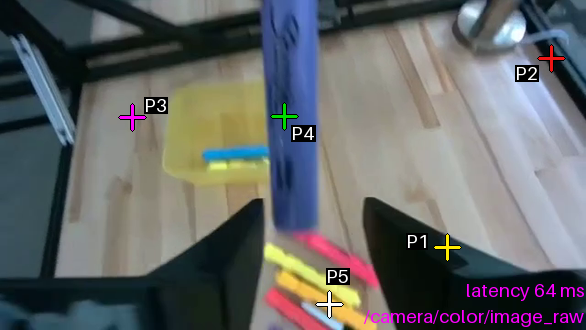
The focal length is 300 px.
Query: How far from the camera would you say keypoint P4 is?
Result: 9.5 centimeters
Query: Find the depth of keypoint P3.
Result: 46.4 centimeters
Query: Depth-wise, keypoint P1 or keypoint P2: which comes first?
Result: Keypoint P1
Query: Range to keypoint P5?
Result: 32.4 centimeters
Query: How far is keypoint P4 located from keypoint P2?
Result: 52.5 centimeters
